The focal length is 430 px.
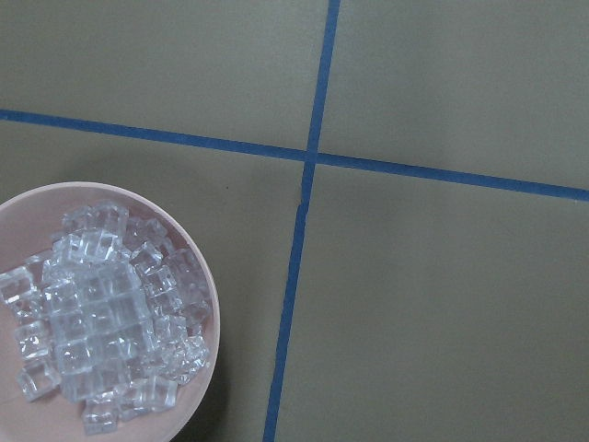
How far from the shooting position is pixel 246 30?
40.1cm

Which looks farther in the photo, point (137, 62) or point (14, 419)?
point (137, 62)

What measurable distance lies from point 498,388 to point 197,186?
0.326 metres

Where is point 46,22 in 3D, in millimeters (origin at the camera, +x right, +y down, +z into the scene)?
(-239, -189, 407)

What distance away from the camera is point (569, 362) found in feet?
1.239

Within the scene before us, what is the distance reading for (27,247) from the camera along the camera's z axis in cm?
34.4

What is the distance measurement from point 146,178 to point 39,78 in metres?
0.143

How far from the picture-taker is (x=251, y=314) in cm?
38.6

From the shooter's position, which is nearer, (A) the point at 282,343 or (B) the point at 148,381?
(B) the point at 148,381

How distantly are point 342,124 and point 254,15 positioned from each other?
13.4 centimetres

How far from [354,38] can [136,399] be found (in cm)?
36.4

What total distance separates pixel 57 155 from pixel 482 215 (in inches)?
15.65

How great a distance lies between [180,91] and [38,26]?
15.4 centimetres

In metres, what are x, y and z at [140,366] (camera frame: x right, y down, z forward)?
(-0.121, 0.114, 0.330)

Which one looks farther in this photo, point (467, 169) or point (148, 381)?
point (467, 169)

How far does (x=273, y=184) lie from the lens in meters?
0.393

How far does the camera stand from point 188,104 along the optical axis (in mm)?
399

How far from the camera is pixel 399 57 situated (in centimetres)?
39.6

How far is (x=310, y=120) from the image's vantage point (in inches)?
15.56

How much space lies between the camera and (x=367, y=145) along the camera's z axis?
1.287ft

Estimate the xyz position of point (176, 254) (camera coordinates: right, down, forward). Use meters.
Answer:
(-0.097, 0.029, 0.347)
